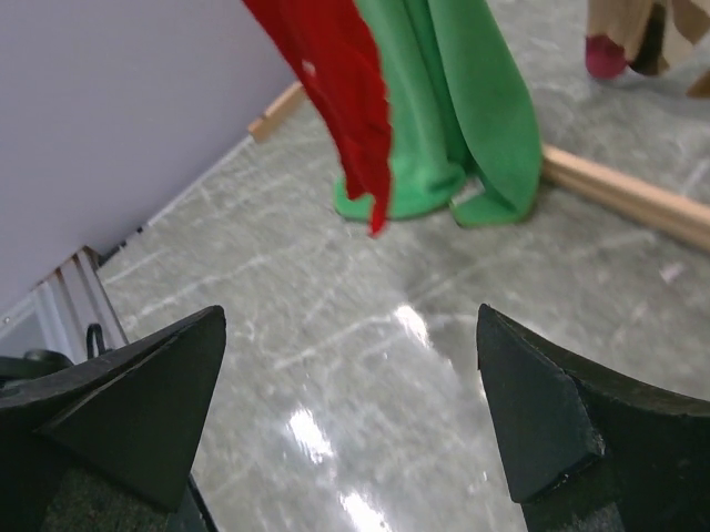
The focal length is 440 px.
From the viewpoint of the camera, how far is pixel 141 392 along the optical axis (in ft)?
0.309

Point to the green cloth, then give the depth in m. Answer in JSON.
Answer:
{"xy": [449, 123], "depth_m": 0.402}

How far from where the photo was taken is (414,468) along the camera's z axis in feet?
1.125

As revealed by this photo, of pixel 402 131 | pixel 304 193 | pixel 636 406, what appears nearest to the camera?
pixel 636 406

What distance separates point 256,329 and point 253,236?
0.123 metres

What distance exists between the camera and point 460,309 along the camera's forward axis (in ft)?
1.295

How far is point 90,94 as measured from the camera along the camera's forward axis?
513 millimetres

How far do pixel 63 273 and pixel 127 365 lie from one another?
0.630 m

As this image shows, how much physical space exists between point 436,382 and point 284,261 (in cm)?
21.8

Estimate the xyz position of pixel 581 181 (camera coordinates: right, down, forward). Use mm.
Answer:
(198, -75, 393)

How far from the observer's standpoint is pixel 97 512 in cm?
8.0

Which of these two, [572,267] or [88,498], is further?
[572,267]

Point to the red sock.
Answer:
(330,88)

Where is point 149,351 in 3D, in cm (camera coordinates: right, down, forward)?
(-5.0, 2.0, 10.1)

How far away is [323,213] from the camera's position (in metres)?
0.504

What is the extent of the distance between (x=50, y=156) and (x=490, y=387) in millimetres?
600

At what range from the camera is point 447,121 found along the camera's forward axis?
1.314ft

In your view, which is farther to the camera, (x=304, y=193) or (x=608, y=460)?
(x=304, y=193)

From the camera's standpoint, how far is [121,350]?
4.05 inches
